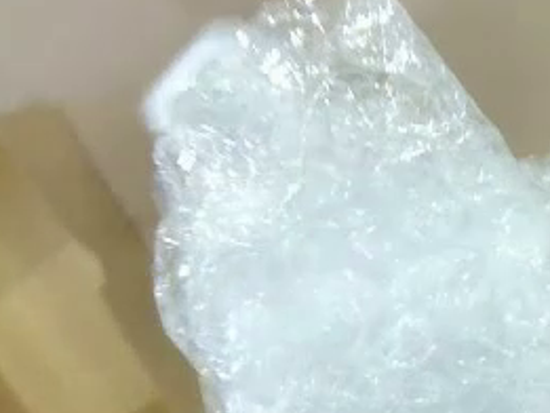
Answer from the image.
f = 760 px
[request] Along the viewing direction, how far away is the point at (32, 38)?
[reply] 0.544 m
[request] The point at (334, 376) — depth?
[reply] 0.100 m
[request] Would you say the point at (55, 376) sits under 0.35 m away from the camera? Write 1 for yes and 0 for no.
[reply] 0
